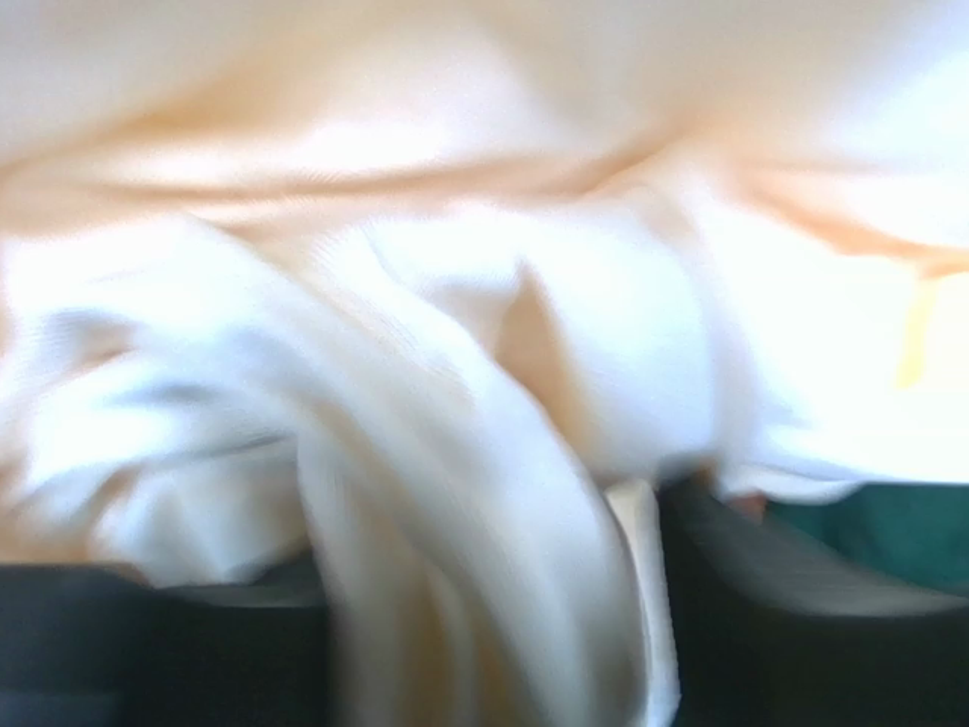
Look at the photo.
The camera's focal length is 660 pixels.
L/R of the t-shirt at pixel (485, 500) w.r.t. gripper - Left
